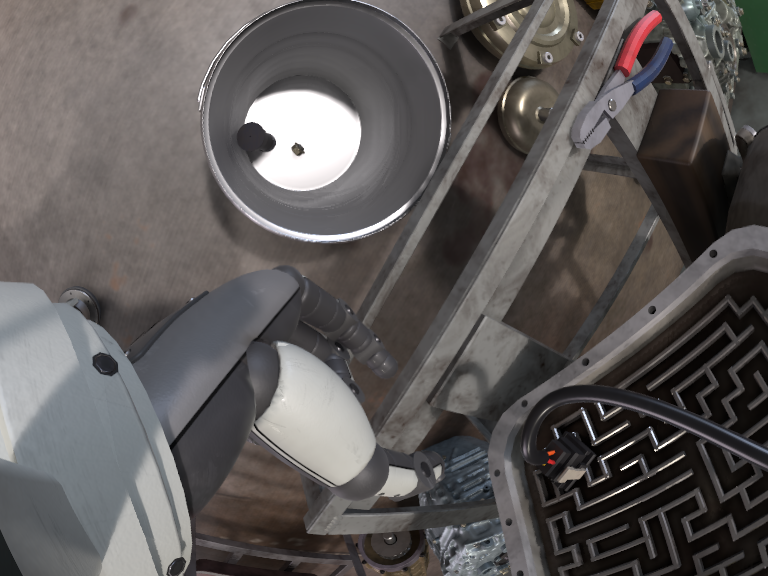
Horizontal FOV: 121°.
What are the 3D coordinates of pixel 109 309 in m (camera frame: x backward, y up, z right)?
(-0.547, -0.040, -0.515)

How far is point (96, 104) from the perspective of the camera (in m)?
0.42

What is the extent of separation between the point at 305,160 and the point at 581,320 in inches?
35.75

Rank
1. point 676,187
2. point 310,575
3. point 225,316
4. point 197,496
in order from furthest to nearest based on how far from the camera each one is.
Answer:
point 310,575 > point 676,187 > point 225,316 > point 197,496

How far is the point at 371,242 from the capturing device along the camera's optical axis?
0.69 m

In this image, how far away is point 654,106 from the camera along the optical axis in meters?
0.25

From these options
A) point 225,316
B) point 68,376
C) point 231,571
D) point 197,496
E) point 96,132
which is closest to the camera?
point 68,376

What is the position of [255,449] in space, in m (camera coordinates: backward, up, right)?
(-0.760, -0.379, -0.302)

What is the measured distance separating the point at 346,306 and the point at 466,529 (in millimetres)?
729

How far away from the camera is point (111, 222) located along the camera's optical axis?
50.3 cm

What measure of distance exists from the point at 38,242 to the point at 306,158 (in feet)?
1.77

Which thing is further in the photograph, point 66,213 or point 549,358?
point 66,213

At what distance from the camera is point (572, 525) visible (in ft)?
0.60

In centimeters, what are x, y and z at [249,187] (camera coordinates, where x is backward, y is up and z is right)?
(-42.3, 12.6, -16.9)

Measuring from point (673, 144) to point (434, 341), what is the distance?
0.27 m

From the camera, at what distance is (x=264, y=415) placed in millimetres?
71

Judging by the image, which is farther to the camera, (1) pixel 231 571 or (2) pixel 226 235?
(1) pixel 231 571

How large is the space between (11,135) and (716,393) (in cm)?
95.6

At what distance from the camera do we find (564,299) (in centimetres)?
93.9

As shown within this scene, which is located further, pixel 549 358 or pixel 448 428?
pixel 448 428

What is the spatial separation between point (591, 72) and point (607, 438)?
0.27 m

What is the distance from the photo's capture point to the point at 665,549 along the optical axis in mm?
125

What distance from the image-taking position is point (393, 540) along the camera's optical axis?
2.879ft
